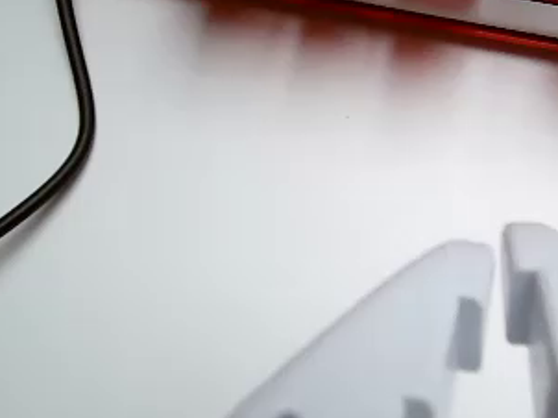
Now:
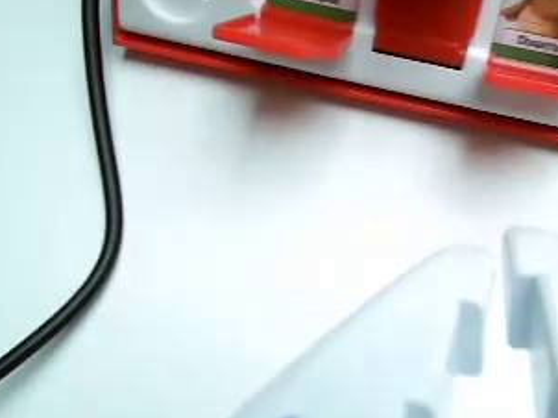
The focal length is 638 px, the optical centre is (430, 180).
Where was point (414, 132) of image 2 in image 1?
[345, 34]
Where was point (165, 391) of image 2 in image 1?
[138, 250]
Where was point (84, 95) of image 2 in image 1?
[53, 10]
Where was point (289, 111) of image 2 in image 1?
[236, 19]
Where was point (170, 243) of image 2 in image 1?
[136, 131]
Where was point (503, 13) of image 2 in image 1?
out of view
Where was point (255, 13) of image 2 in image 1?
out of view
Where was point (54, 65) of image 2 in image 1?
out of view
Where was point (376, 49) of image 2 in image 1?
out of view
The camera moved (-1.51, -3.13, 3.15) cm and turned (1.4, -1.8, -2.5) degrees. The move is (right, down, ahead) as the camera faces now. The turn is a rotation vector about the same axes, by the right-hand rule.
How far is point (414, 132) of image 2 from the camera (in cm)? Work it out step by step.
Same point in image 1: (345, 34)
Lens distortion: small
Without the rotation = (345, 34) rotated by (-1.4, 1.8, 2.5) degrees = (372, 48)
Disparity in y = 48 - 132 = -84 px
Pixels from centre = 48 - 180 = -132 px
Depth = (focal length * move down - pixels from centre * move ahead) / disparity = (638 * (-3.13) - (-132) * 3.15) / (-84) = (-1996.94 - (-415.8)) / (-84) = -1581.14 / (-84) = 18.8 cm
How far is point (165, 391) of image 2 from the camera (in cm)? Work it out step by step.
Same point in image 1: (138, 250)
Lens distortion: small
Without the rotation = (138, 250) rotated by (-1.4, 1.8, 2.5) degrees = (158, 252)
Disparity in y = 252 - 391 = -139 px
Pixels from centre = 252 - 180 = 72 px
Depth = (focal length * move down - pixels from centre * move ahead) / disparity = (638 * (-3.13) - 72 * 3.15) / (-139) = (-1996.94 - 226.8) / (-139) = -2223.74 / (-139) = 16.0 cm
